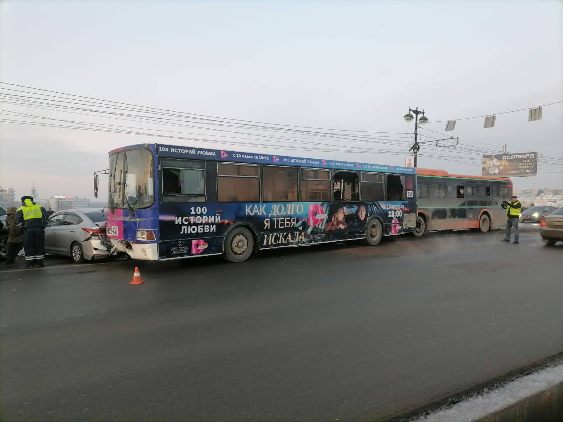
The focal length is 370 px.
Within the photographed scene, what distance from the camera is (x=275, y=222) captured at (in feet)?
36.1

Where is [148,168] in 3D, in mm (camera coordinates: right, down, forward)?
(-3130, -1009, 8711)

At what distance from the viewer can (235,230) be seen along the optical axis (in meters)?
10.1

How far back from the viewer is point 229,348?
422 centimetres

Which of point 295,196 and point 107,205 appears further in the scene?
point 295,196

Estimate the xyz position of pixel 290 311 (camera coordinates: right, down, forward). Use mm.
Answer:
(137, 1523, 5637)

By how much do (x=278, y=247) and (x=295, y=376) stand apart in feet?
25.1

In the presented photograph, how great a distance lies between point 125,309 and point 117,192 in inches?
179

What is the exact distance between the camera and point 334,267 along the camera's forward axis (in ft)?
30.7

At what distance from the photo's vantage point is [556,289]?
704 cm

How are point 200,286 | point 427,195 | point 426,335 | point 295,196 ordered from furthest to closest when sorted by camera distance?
1. point 427,195
2. point 295,196
3. point 200,286
4. point 426,335

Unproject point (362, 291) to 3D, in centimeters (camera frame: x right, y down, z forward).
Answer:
(148, 148, 681)

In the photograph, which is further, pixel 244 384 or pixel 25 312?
pixel 25 312

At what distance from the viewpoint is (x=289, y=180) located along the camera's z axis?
1155cm

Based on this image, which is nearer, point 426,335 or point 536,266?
point 426,335

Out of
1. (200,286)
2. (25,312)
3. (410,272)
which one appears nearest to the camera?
(25,312)

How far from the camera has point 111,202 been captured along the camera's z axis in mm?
9562

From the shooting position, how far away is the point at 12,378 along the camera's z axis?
3496 mm

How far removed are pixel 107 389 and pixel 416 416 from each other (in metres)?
2.63

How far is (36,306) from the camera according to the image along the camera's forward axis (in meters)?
5.85

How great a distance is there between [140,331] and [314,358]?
7.55 feet

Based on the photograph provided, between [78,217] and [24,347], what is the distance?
22.2 ft

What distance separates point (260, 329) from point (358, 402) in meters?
1.93
